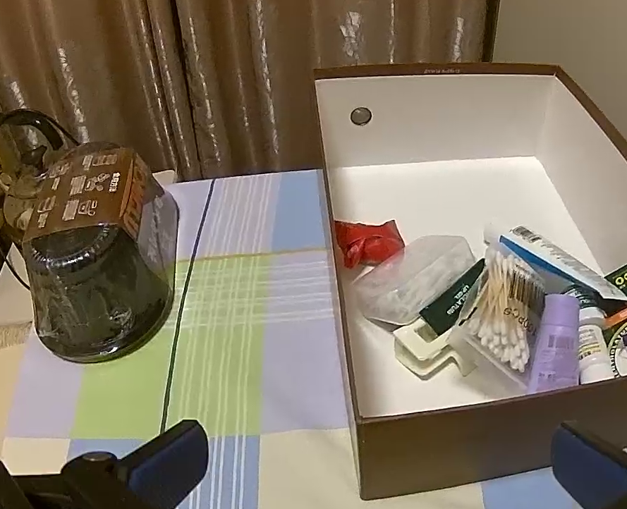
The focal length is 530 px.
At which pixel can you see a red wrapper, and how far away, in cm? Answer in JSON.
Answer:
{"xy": [366, 240], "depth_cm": 41.0}

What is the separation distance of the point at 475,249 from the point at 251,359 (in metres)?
0.209

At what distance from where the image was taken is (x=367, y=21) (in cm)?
123.5

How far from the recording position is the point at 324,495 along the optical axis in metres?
0.300

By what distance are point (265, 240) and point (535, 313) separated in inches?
9.42

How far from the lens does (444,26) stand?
122.9 cm

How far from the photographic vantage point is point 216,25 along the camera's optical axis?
1229 millimetres

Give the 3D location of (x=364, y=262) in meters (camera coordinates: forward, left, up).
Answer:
(0.418, -0.040, -0.006)

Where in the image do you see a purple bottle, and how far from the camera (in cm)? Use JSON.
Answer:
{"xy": [557, 341], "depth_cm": 31.4}

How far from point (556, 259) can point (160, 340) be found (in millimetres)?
307

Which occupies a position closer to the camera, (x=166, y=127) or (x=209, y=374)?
(x=209, y=374)

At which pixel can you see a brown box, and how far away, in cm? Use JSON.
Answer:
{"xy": [462, 448], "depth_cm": 24.6}

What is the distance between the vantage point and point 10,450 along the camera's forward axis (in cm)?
32.9

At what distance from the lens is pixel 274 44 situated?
127.0 centimetres

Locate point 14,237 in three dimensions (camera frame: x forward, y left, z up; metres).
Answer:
(0.842, 0.543, 0.041)

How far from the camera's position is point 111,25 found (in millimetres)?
1186

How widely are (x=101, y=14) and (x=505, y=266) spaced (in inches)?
48.32

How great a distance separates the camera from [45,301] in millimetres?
357

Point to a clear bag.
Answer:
(412,278)

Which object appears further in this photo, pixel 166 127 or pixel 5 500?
pixel 166 127

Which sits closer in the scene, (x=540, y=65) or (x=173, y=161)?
(x=540, y=65)

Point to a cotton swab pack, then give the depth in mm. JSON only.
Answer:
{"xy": [503, 307], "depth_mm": 319}

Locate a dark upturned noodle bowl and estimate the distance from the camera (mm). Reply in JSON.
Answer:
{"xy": [95, 264], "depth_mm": 351}
